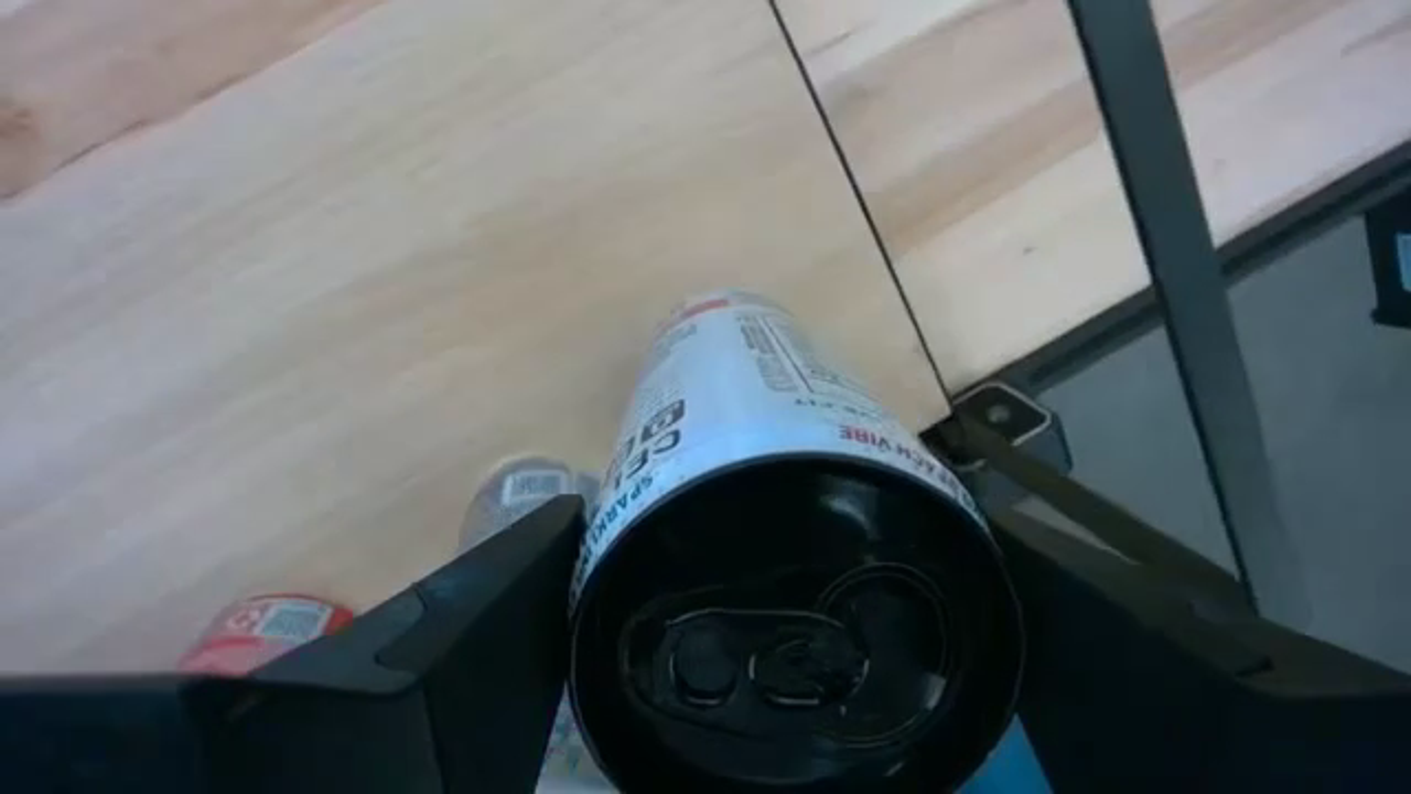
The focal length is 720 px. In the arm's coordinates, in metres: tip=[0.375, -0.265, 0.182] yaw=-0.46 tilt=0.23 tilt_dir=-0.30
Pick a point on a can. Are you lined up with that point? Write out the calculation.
Can: at (796, 660)
Where the gripper would land: (777, 529)
Offset right in the picture ≈ -0.007 m (measured parallel to the ground, though from here the point appears right of the landing spot)
Offset up in the picture ≈ -0.002 m
Picture right, in the arm's axes = (cos(yaw), sin(yaw)) = (cos(-0.46), sin(-0.46)) = (0.896, -0.444)
Picture up, in the arm's axes = (-sin(yaw), cos(yaw)) = (0.444, 0.896)
Move = offset right × picture right + offset up × picture up = -0.007 × (0.896, -0.444) + (-0.002) × (0.444, 0.896) = (-0.007, 0.001) m
New position = tip + move = (0.375, -0.265) + (-0.007, 0.001) = (0.368, -0.264) m
Distance to move = √((-0.007)² + 0.001²) = 0.007 m
Lined up (within 0.02 m)? 0.007 < 0.02, so yes
